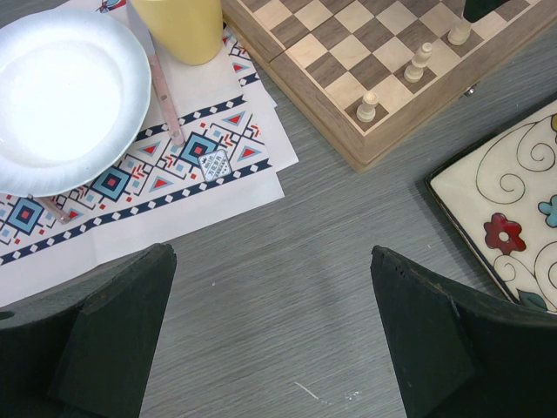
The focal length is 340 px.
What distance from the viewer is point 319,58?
0.338 meters

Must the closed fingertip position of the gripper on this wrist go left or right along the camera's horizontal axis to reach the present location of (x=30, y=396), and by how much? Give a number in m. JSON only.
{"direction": "left", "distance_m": 0.044}

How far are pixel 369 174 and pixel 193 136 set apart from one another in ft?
0.602

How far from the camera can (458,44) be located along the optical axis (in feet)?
1.079

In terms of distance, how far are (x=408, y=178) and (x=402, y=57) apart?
119 mm

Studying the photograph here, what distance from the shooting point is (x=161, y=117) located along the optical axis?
14.31 inches

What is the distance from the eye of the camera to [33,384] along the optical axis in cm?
6.3

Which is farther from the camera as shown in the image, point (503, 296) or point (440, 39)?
point (440, 39)

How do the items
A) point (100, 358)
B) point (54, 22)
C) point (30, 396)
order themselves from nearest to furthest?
point (30, 396)
point (100, 358)
point (54, 22)

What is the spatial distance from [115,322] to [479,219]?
0.304 meters

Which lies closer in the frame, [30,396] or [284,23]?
[30,396]

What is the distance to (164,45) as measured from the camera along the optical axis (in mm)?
344

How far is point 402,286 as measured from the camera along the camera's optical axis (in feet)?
0.373

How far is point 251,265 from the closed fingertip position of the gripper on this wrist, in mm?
178

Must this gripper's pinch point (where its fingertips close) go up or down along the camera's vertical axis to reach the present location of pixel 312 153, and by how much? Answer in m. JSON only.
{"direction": "up", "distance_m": 0.075}

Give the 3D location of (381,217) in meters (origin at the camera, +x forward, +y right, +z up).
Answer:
(0.323, 0.097, -0.006)

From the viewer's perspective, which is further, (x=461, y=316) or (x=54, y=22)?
(x=54, y=22)

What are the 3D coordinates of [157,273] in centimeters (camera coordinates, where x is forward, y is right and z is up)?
(12.8, -4.6, -2.4)

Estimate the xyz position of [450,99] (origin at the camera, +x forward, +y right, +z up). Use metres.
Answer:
(0.320, 0.161, 0.105)

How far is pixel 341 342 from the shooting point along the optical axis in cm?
30.1

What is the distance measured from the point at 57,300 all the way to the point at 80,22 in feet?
1.266

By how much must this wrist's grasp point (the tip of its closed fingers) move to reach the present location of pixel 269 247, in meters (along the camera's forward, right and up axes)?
(0.176, -0.006, -0.017)

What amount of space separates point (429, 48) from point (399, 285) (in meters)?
0.256

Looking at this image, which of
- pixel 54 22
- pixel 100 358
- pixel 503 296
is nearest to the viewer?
pixel 100 358

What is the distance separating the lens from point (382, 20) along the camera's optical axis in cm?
34.2

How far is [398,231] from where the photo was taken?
1.047 ft
